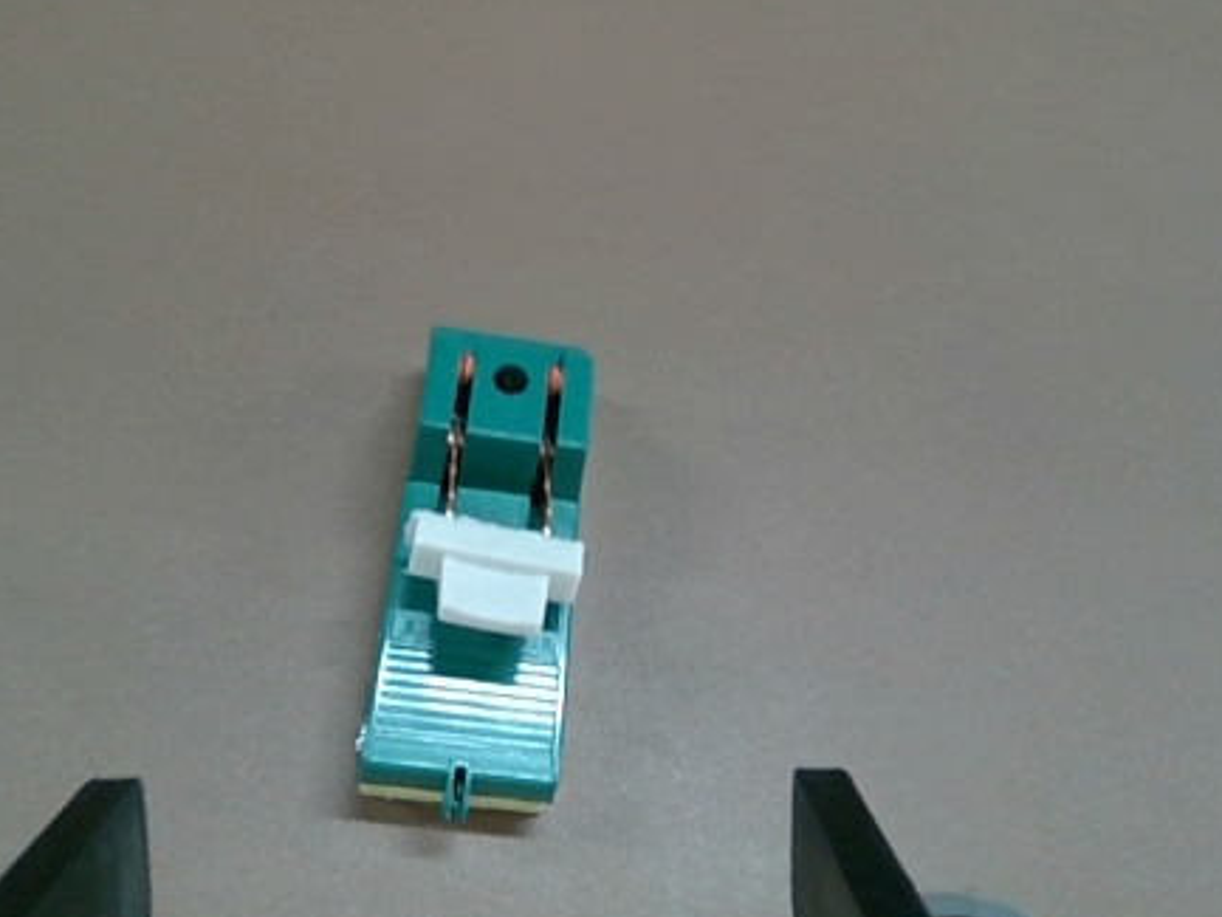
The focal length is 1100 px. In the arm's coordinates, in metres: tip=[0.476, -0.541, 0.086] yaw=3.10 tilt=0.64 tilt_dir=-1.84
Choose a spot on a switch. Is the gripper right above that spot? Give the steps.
Switch: at (484, 585)
Going straight down, the gripper lands at: (434, 874)
Error right in the picture ≈ 0.006 m
Error up in the picture ≈ 0.050 m
Picture right, in the arm's axes = (cos(yaw), sin(yaw)) = (cos(3.10), sin(3.10)) = (-0.999, 0.042)
Picture up, in the arm's axes = (-sin(yaw), cos(yaw)) = (-0.042, -0.999)
Move = error right * picture right + error up * picture up = 0.006 * (-0.999, 0.042) + 0.050 * (-0.042, -0.999) = (-0.008, -0.050) m
Target = tip + move = (0.476, -0.541) + (-0.008, -0.050) = (0.468, -0.591) m
Length of the move = sqrt((-0.008)^2 + (-0.050)^2) = 0.051 m
Lined up (within 0.02 m)? 0.051 >= 0.02, so no
